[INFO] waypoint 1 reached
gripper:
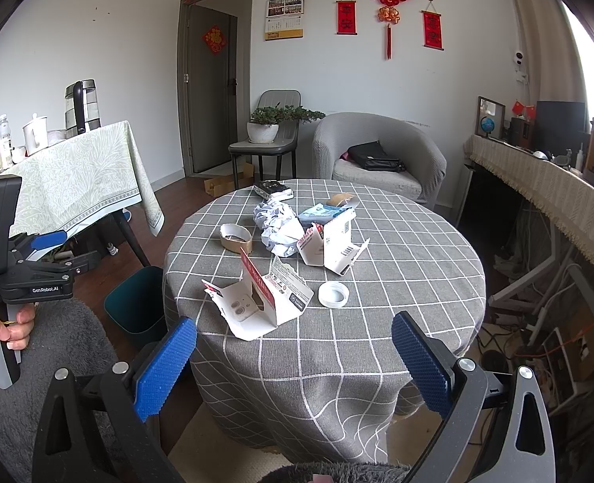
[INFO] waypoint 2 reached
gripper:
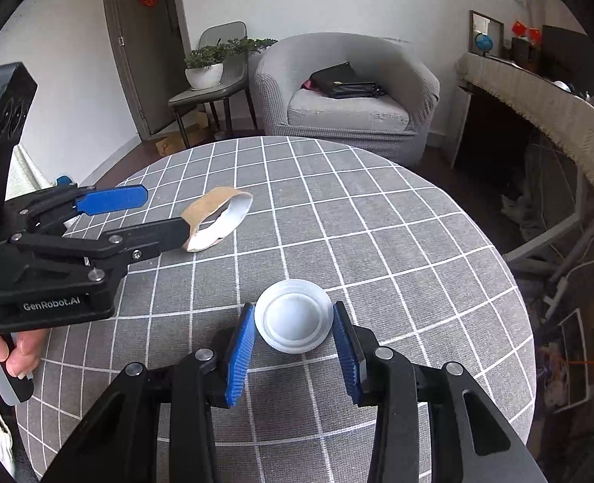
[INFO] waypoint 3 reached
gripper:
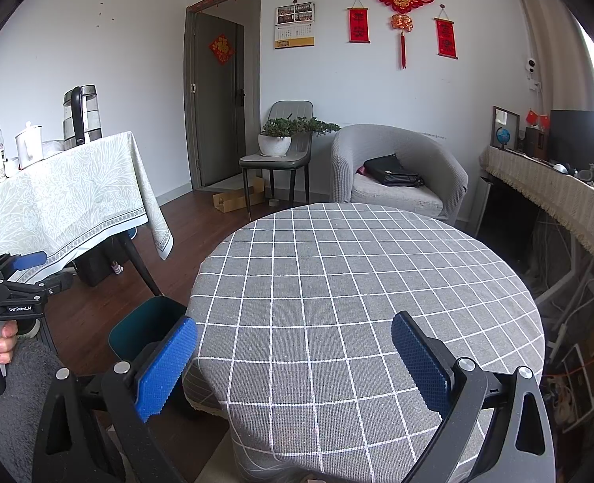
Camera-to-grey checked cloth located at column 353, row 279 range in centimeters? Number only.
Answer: 28.8
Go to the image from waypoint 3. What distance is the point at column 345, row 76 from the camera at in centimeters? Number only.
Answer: 139.3
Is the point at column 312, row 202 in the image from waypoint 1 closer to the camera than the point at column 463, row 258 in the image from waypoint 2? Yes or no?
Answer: No.
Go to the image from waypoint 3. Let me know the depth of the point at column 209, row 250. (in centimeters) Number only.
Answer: 133.4
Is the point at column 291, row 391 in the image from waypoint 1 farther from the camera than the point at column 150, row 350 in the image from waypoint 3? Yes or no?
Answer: Yes.
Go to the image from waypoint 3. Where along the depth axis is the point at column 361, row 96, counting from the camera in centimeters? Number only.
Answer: 142.4
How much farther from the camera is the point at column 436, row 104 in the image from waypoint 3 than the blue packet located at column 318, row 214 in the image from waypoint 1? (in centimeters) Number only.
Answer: 87.8
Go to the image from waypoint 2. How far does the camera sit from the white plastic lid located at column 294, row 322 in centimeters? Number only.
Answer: 12.0
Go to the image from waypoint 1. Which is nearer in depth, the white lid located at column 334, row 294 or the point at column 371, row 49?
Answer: white lid located at column 334, row 294
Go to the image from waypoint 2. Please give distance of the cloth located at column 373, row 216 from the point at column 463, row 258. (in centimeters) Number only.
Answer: 7.9
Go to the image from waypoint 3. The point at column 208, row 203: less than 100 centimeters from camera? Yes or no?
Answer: No.
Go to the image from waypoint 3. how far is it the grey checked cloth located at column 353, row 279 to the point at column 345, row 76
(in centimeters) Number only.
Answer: 165.5
